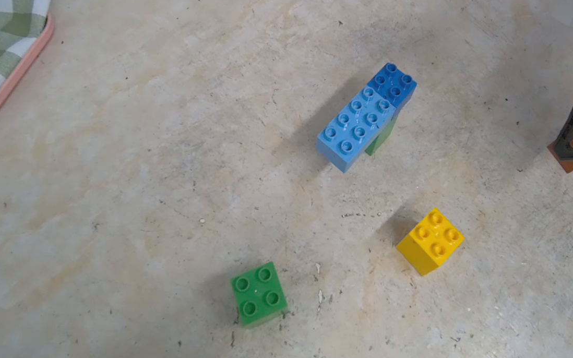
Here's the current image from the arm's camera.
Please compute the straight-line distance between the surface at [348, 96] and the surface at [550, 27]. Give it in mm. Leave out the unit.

271

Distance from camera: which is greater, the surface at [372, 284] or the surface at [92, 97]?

surface at [92, 97]

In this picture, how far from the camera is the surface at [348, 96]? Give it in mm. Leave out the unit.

347

